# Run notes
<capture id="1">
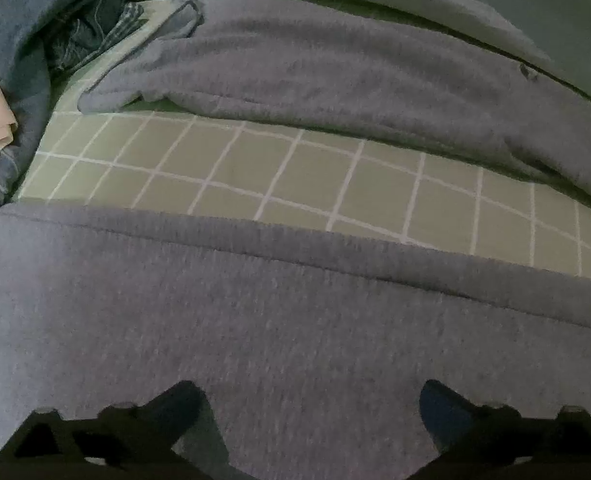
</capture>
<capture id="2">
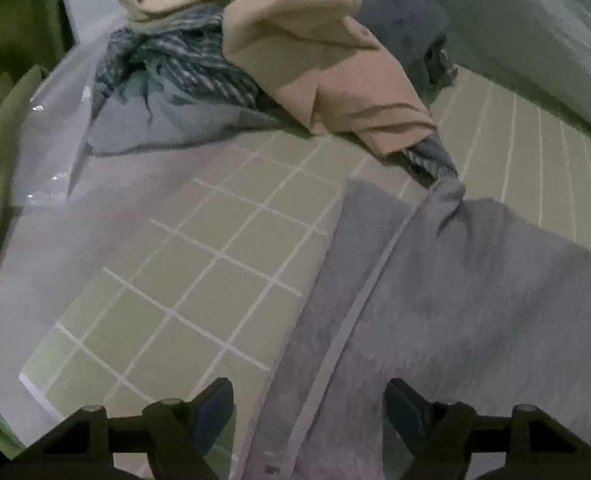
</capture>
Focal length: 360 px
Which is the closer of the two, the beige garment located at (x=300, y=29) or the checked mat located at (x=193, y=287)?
The checked mat.
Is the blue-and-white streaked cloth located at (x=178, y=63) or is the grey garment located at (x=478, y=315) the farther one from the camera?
The blue-and-white streaked cloth.
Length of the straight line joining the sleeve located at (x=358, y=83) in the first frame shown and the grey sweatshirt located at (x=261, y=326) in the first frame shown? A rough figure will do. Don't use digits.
Eighteen centimetres.
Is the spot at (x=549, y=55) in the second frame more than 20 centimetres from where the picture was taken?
Yes.
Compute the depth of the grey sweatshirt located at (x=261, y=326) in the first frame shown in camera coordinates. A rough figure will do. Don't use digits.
Sixteen centimetres.
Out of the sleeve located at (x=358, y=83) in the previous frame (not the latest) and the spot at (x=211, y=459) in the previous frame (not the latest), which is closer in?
The spot at (x=211, y=459) in the previous frame (not the latest).
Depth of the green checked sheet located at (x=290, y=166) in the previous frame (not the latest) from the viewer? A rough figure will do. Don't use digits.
Twenty centimetres.
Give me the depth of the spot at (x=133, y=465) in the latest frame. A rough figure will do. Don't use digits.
Thirteen centimetres.
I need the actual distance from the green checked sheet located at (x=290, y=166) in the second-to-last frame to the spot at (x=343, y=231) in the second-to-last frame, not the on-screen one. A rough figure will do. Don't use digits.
Five centimetres.
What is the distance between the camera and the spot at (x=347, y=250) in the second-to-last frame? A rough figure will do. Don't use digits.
Seventeen centimetres.
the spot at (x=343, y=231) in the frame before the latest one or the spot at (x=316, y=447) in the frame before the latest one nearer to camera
The spot at (x=316, y=447) in the frame before the latest one.
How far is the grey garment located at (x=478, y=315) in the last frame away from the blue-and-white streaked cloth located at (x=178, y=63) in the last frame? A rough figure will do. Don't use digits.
Thirty centimetres.
